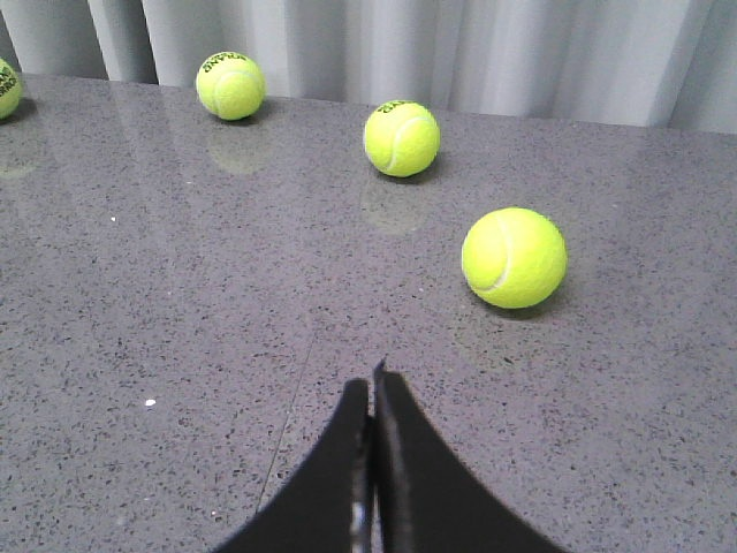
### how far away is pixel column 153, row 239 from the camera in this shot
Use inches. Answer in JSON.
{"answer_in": 17.4}

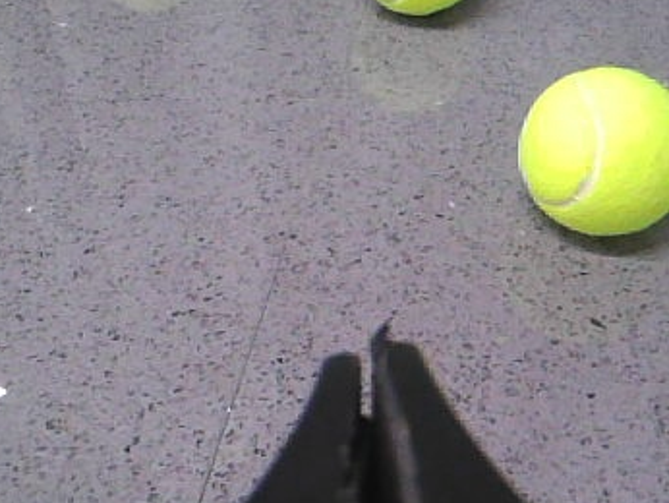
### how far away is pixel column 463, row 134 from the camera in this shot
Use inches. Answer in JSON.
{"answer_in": 17.2}

